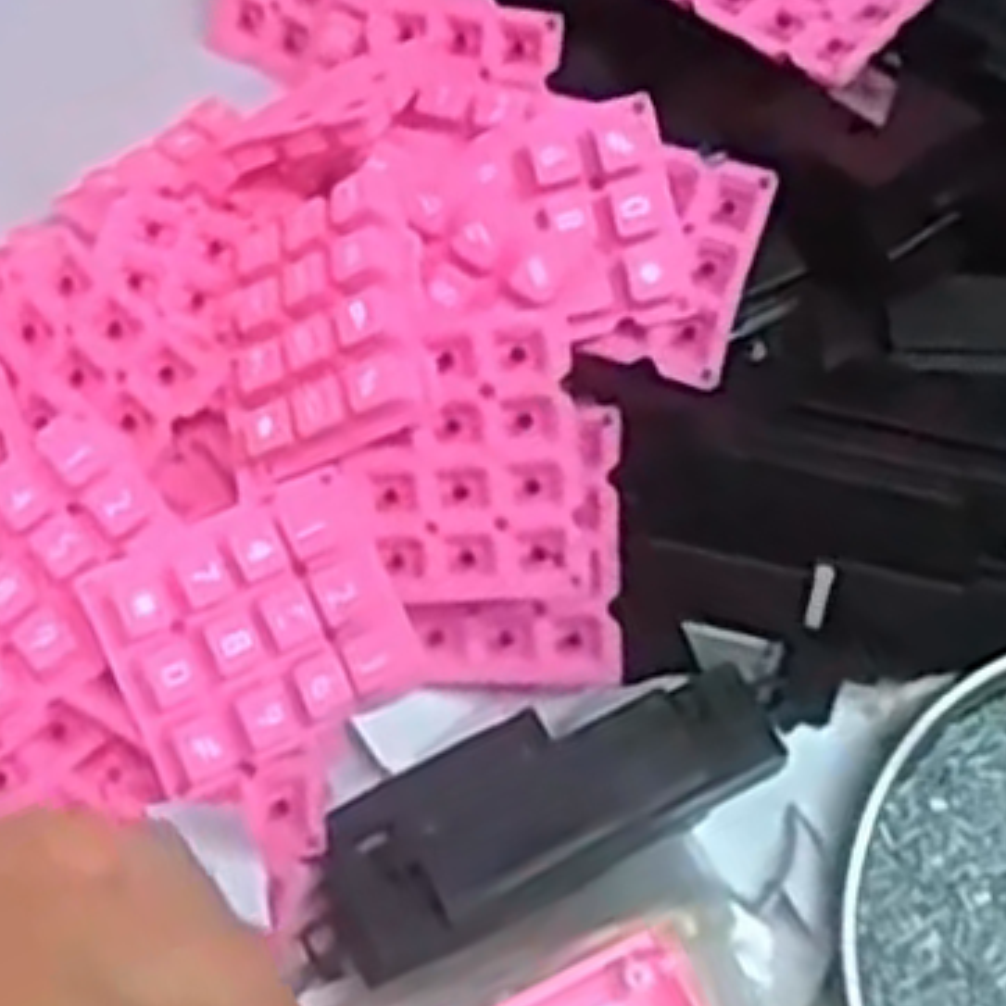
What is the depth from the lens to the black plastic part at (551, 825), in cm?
37.3
